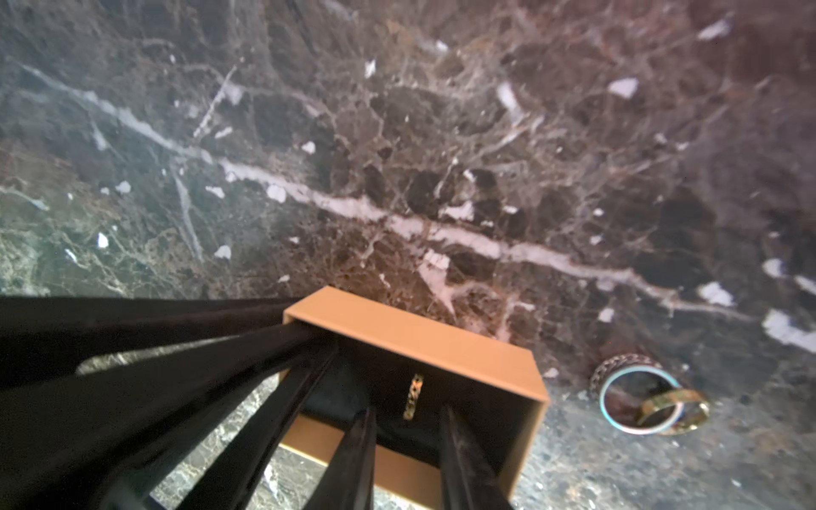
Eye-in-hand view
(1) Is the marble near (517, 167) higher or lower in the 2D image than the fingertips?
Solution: higher
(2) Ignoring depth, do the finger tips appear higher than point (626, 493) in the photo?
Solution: yes
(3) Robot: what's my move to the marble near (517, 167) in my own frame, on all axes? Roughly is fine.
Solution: right by 1 inch; up by 3 inches; forward by 1 inch
